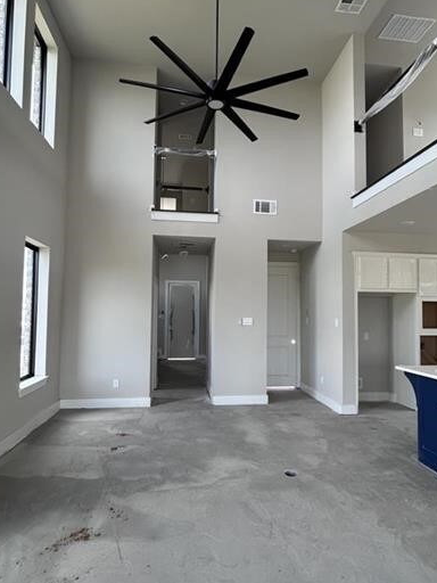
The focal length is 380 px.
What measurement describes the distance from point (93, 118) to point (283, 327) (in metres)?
4.75

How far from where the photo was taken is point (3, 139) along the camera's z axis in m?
3.66

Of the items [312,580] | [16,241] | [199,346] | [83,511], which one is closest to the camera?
[312,580]

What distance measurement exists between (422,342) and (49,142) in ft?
20.3

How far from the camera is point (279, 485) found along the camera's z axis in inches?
119

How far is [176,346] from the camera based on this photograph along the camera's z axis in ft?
35.0

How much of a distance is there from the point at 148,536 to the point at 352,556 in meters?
1.20

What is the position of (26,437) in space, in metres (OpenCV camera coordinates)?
(-2.10, 1.61, 4.18)

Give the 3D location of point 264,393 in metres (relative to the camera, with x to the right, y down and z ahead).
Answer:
(0.72, 1.60, 5.91)

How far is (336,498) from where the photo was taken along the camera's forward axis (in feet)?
9.28

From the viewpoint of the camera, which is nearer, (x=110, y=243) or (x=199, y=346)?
(x=110, y=243)

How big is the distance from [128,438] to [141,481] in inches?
45.6

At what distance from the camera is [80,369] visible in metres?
5.63

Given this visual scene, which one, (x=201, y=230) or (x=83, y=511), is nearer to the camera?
(x=83, y=511)

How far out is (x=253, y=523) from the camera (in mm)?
2466

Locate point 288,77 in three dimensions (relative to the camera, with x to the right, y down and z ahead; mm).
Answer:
(605, -1833, 3316)

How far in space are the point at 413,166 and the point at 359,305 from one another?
2863 mm

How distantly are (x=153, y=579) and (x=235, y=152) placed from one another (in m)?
5.64

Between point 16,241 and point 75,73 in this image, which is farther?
point 75,73

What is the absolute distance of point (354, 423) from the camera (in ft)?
15.9

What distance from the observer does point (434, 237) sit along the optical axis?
5627 mm

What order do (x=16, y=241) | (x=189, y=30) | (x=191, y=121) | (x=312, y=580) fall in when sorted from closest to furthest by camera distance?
(x=312, y=580)
(x=16, y=241)
(x=189, y=30)
(x=191, y=121)

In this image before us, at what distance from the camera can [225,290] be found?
19.6 ft
